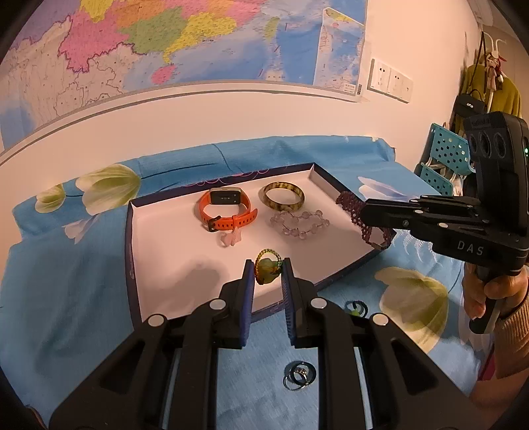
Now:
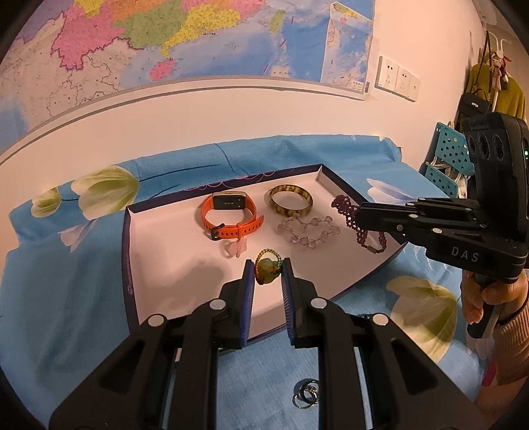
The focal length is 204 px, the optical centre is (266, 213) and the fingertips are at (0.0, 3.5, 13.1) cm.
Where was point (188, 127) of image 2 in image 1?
[188, 128]
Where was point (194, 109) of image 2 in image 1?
[193, 111]
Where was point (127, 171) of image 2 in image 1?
[129, 169]
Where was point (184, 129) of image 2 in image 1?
[184, 130]
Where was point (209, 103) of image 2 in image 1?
[207, 105]
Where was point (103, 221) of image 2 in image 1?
[106, 216]
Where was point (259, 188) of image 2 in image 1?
[254, 185]
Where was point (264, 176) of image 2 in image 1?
[258, 173]
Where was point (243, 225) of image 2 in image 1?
[238, 217]
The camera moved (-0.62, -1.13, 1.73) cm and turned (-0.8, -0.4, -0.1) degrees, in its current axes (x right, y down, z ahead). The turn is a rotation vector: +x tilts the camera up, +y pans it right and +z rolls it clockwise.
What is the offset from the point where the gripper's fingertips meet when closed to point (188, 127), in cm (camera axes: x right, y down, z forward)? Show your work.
In image 1: (188, 128)
Lens distortion: too large to triangulate
Estimated depth ≈ 28.0 cm
Right of the camera ≈ -12.1 cm
Down from the camera ≈ -13.3 cm
From the fingertips = (right, down, depth) - fingertips = (-12.1, -13.3, 28.0) - (0.0, 3.5, 13.1) = (-12.1, -16.8, 14.9) cm
Between the fingers? no
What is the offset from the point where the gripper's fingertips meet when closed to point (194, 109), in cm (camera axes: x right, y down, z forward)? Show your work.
In image 1: (193, 111)
Lens distortion: too large to triangulate
Estimated depth ≈ 26.7 cm
Right of the camera ≈ -10.9 cm
Down from the camera ≈ -15.7 cm
From the fingertips = (right, down, depth) - fingertips = (-10.9, -15.7, 26.7) - (0.0, 3.5, 13.1) = (-10.9, -19.2, 13.6) cm
Between the fingers? no
